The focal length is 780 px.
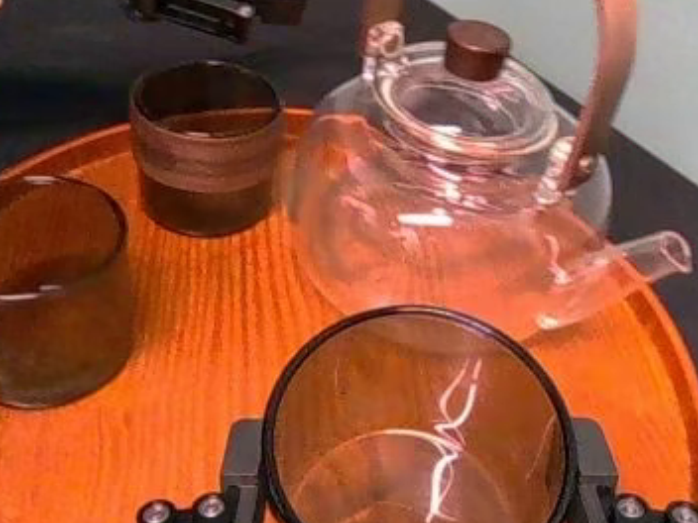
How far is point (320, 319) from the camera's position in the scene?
0.346 metres

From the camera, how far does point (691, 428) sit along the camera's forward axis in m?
0.312

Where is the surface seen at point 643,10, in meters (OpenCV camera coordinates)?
(0.187, -0.159, 0.477)

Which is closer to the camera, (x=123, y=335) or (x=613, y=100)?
(x=613, y=100)

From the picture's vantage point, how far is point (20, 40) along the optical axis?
0.509 metres

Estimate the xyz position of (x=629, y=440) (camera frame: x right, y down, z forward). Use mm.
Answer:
(113, 72, 313)

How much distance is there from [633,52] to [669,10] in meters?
0.239

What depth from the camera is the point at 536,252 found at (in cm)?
30.4

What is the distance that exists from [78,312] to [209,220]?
10.6cm

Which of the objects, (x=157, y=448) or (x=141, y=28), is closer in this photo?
(x=157, y=448)

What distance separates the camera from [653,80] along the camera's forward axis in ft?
1.596

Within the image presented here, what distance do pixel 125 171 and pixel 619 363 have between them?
26.1cm

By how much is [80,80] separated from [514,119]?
294mm

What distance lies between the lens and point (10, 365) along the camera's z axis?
0.277 meters

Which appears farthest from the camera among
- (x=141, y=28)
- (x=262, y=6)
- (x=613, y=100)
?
(x=141, y=28)

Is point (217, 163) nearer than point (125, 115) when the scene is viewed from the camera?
Yes

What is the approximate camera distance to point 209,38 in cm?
54.4

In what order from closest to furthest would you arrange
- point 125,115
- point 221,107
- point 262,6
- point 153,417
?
1. point 153,417
2. point 262,6
3. point 221,107
4. point 125,115

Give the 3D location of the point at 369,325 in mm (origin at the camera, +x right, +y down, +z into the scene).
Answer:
(5, 15, 191)

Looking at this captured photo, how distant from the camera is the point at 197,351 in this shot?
0.324 metres

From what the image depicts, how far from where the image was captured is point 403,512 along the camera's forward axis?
7.82 inches

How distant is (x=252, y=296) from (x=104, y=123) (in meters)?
0.167

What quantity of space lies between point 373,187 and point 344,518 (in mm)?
149
